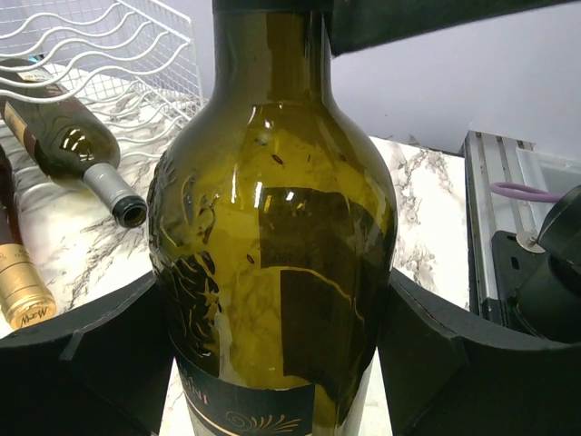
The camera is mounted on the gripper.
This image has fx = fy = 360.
Estimate the true distance between the surface at (200, 277) and the surface at (316, 161). In cm, please. Round it. Answer in JSON.
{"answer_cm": 4}
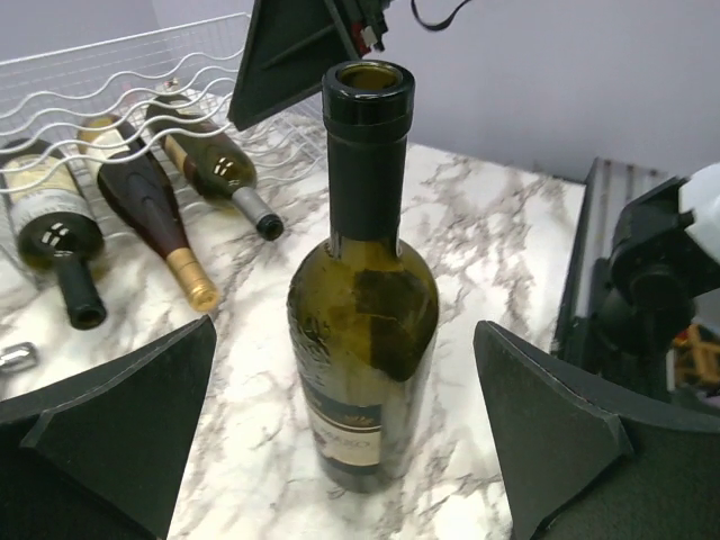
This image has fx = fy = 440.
Estimate the true distance between the surface at (316, 402) and the surface at (167, 361). In cm, please. Round it. Answer in JSON.
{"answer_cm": 13}
